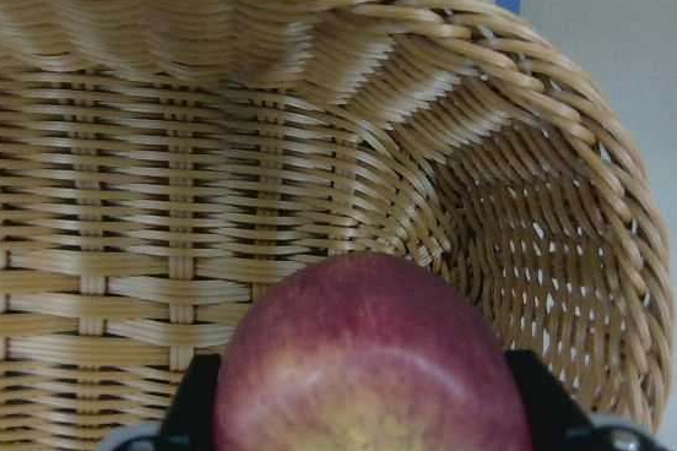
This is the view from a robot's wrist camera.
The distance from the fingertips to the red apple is four centimetres.
